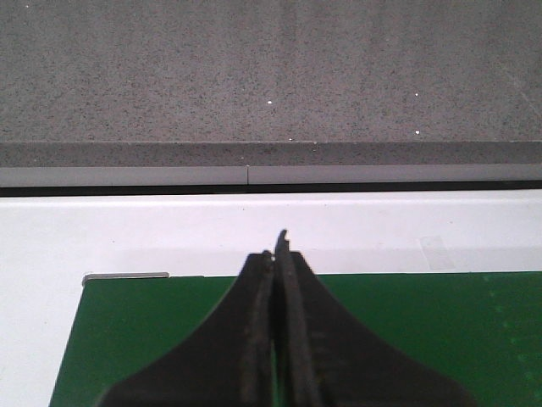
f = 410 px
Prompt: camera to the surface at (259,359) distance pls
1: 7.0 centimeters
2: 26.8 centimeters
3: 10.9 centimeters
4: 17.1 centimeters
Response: 1

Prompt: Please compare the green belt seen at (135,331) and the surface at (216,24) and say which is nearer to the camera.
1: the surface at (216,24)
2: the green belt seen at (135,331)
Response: 2

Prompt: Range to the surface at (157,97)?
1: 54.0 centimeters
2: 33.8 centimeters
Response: 1

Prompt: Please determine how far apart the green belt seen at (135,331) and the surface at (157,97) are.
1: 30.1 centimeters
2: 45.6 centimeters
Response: 1

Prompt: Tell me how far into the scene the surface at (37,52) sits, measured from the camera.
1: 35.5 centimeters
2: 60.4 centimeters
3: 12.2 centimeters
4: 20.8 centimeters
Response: 2

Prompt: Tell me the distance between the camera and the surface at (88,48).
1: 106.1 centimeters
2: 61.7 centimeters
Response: 2

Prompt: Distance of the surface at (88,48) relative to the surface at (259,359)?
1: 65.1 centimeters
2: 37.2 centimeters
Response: 1

